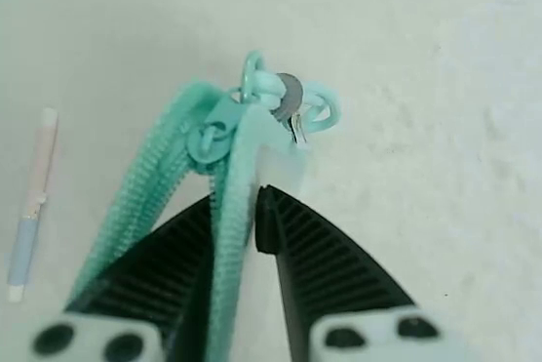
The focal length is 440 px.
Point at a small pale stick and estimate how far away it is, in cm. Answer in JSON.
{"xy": [32, 204], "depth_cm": 31.3}
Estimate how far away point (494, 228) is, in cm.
26.1
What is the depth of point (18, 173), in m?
0.32
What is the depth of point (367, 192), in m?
0.27
